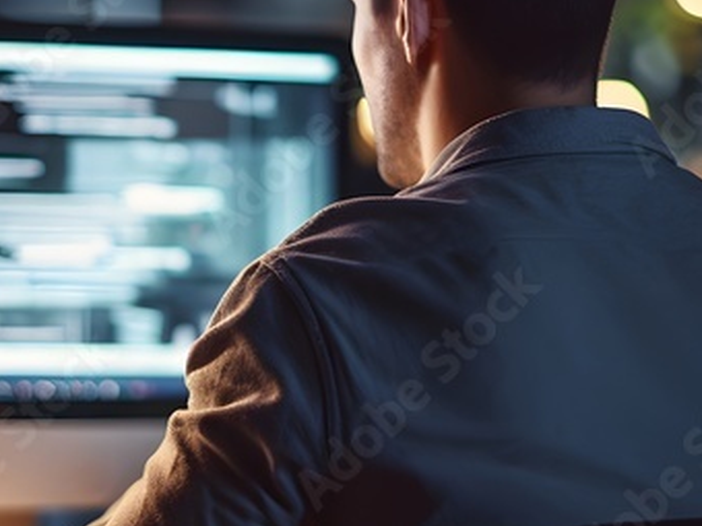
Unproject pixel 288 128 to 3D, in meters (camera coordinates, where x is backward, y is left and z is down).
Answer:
(-2.15, 0.07, -0.14)

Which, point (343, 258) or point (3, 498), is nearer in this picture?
point (343, 258)

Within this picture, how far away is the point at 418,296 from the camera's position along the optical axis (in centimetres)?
122

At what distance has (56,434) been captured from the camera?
2.01 m

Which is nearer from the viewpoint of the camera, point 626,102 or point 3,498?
point 3,498

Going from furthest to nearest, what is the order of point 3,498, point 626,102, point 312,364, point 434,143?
point 626,102, point 3,498, point 434,143, point 312,364

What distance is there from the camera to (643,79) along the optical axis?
453cm

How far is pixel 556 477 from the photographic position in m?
1.21

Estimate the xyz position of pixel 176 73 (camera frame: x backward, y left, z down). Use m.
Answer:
(-2.08, 0.18, -0.19)

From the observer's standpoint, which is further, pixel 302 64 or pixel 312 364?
pixel 302 64

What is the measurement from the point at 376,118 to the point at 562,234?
0.31 meters

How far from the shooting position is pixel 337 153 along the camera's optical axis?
2.17m

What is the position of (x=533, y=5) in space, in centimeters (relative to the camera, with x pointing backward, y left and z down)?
(-141, -12, -17)

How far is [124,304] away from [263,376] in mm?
872

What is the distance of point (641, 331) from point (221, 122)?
3.03 feet

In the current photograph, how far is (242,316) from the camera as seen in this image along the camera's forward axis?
4.00 ft

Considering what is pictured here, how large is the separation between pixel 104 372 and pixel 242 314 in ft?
2.77

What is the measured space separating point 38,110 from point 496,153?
2.56 feet

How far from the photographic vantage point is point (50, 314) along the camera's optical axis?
79.4 inches

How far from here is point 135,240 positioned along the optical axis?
2.06 m

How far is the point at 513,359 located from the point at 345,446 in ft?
0.36

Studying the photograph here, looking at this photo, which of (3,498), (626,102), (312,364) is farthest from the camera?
(626,102)

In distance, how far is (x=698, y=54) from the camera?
4479mm
